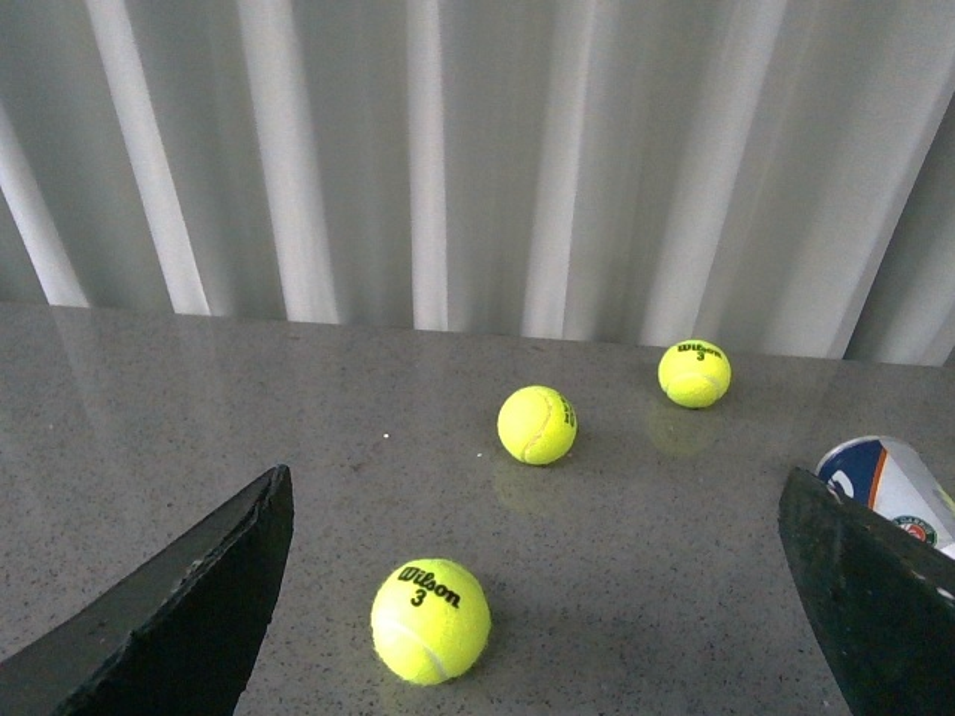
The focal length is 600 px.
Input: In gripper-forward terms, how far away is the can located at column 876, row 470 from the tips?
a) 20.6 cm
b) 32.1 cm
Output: a
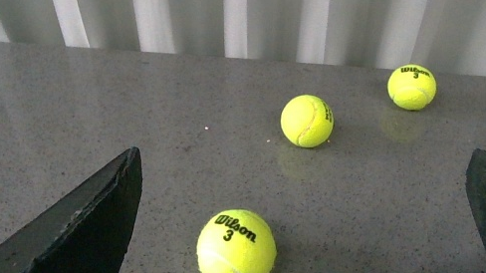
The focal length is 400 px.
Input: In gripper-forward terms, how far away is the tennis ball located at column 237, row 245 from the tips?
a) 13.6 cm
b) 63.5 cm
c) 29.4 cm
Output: a
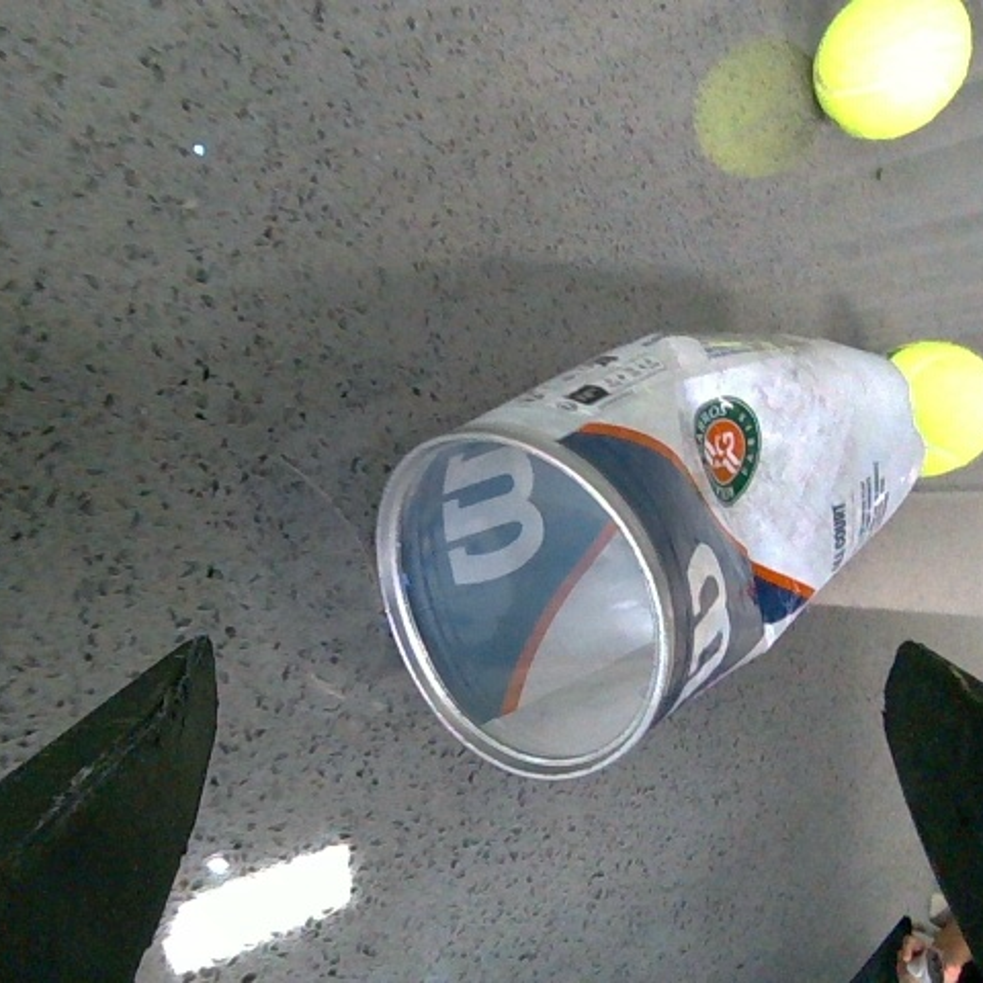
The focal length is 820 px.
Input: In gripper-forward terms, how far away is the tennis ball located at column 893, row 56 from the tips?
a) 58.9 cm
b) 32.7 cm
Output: b
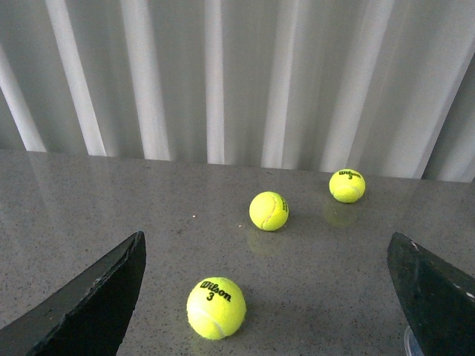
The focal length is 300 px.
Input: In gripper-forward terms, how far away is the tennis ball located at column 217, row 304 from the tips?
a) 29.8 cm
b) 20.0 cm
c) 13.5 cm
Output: c
